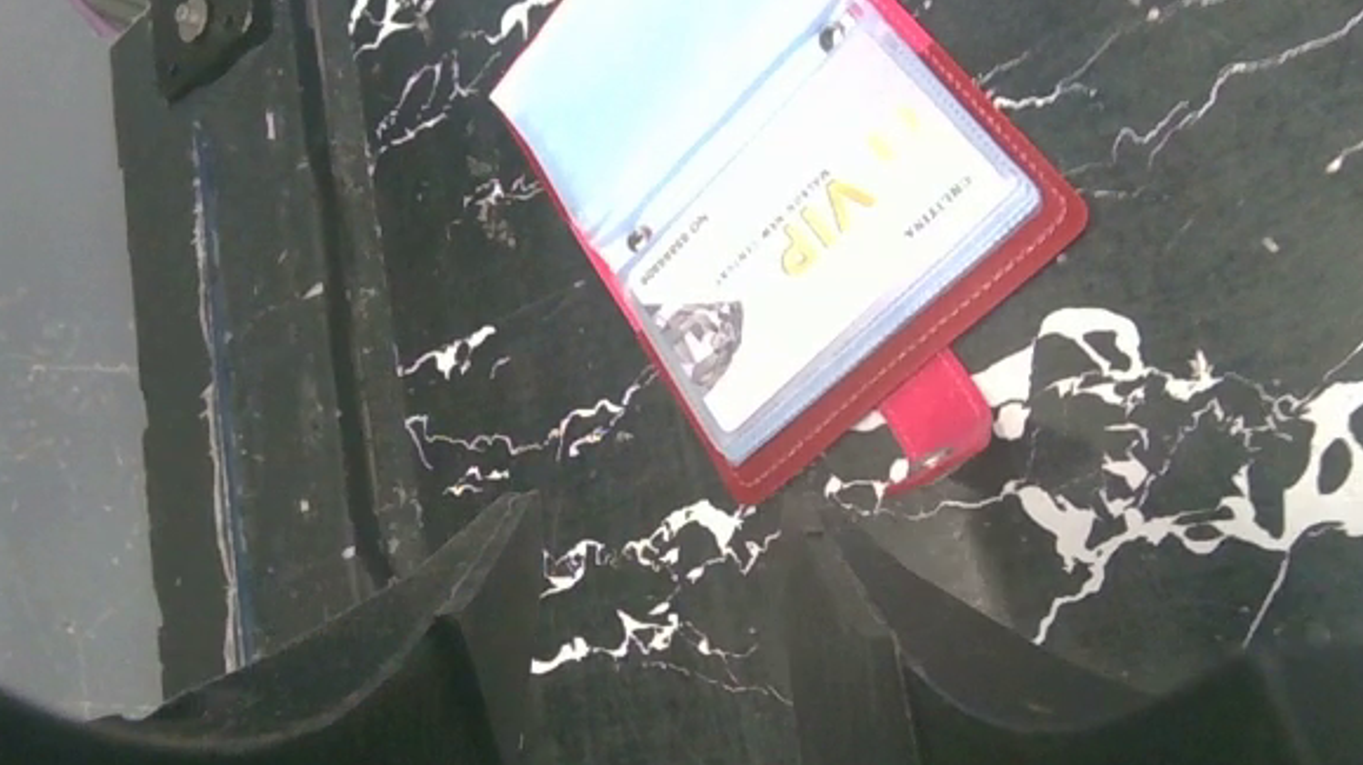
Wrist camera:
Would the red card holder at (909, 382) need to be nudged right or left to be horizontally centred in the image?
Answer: left
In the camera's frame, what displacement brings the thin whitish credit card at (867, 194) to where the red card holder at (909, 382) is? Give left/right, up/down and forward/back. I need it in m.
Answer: 0.009 right, then 0.043 down, then 0.001 back
